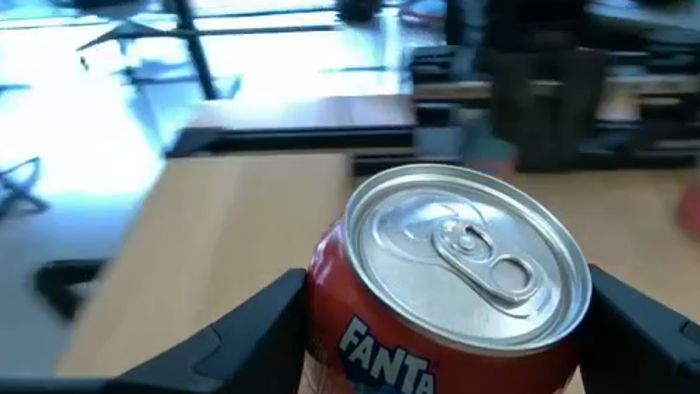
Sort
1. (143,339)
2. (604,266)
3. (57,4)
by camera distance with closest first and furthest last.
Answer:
(143,339)
(604,266)
(57,4)

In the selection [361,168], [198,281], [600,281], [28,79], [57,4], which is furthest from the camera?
[57,4]

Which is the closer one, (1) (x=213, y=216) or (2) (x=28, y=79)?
(1) (x=213, y=216)

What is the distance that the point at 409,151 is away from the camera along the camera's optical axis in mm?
523

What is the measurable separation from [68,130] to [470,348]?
2.605 meters

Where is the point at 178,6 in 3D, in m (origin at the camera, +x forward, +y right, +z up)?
(1.851, -0.676, 0.753)

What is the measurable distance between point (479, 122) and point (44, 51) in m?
3.366

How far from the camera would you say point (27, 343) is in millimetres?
1371

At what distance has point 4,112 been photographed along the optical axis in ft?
7.982

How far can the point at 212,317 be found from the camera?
343mm

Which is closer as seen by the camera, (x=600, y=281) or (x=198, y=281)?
(x=600, y=281)

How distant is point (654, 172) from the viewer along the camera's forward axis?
1.600 feet

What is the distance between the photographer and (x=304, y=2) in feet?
9.625

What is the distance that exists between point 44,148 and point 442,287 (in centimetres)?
251.4

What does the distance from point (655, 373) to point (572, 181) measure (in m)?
0.476

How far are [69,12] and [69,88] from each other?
1.900ft

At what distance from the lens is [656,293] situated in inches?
14.81

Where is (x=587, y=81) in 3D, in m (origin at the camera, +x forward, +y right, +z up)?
(0.268, 0.143, 0.070)

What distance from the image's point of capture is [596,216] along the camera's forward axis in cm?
44.8

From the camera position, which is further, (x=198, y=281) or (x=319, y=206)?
(x=319, y=206)

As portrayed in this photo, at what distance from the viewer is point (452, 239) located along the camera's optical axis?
0.093m

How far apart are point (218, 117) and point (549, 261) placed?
589 millimetres

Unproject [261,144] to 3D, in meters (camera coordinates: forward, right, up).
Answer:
(0.568, -0.107, 0.064)
